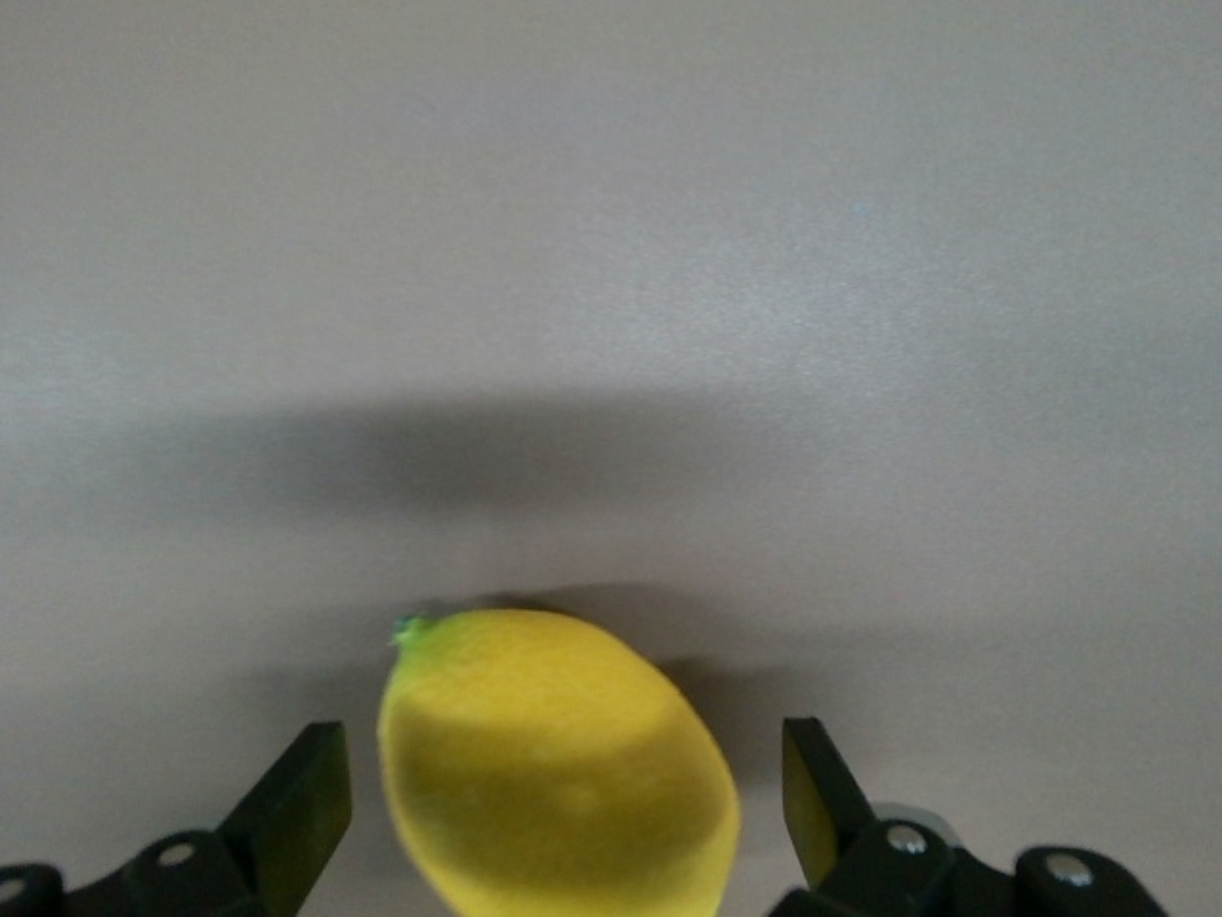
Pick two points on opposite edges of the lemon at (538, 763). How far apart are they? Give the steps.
Real size ~ 7.2 cm
Edges: (382, 763), (724, 763)
Size in the image = 724 - 382 = 342 px
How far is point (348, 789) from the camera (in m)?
0.15
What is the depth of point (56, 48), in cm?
18.0
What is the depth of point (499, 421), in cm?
18.5
